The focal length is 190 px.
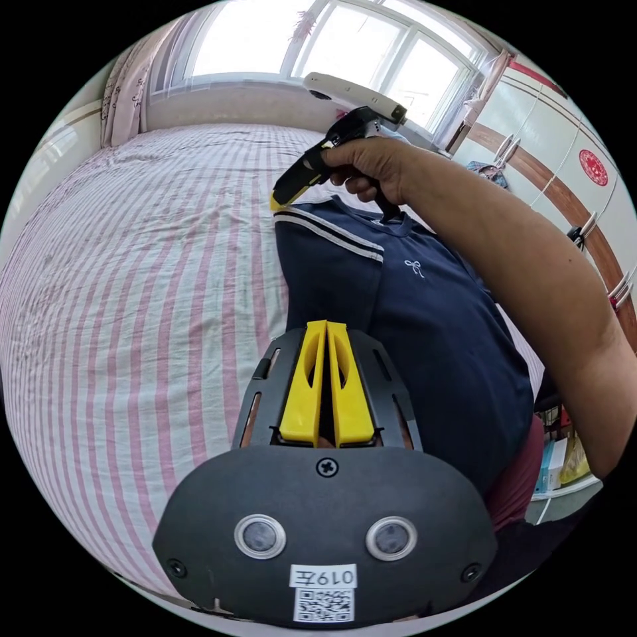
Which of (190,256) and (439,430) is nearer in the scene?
(439,430)

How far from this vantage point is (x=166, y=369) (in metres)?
0.189

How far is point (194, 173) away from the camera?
1.390 ft

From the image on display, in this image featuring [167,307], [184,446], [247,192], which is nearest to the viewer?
[184,446]

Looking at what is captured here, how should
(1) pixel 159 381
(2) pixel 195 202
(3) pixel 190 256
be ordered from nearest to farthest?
(1) pixel 159 381 < (3) pixel 190 256 < (2) pixel 195 202

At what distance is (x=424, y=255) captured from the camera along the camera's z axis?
0.481 metres

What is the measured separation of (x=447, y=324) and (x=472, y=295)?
0.234 meters

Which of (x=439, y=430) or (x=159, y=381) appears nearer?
(x=159, y=381)

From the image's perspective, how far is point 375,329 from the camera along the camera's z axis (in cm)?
30.7

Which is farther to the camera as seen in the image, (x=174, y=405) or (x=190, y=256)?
(x=190, y=256)

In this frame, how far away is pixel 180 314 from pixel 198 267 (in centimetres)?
9.8

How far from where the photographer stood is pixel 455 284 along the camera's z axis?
0.458 metres

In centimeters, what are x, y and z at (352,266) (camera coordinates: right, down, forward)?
(5.7, -10.6, 35.0)

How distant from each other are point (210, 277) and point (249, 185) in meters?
0.385

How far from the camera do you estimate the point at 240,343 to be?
9.50 inches

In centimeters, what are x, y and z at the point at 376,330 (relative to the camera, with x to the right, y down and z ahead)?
(9.0, 1.5, 30.7)

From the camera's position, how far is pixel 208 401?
0.192 metres

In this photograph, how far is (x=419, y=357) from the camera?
30.4cm

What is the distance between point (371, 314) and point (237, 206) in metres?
0.413

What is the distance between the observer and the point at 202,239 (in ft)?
1.020

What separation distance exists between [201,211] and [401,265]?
50.2cm

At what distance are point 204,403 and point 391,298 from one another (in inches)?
13.77

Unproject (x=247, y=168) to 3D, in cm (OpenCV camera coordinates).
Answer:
(-27.7, -55.8, 51.4)
